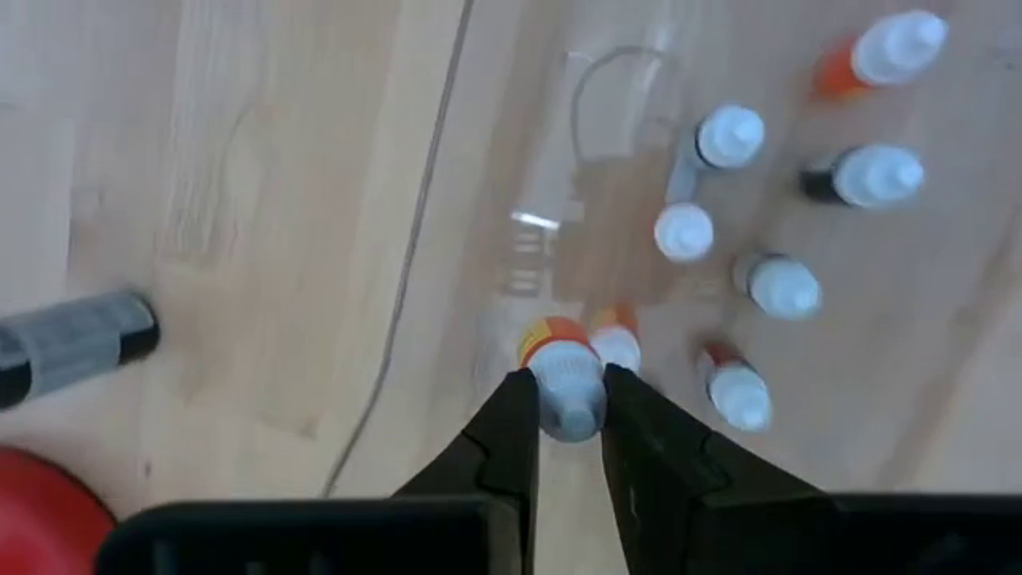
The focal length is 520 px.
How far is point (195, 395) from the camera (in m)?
0.248
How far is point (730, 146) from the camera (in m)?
0.147
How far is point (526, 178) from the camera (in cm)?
19.8
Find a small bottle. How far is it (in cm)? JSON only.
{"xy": [867, 178], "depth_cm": 14.0}
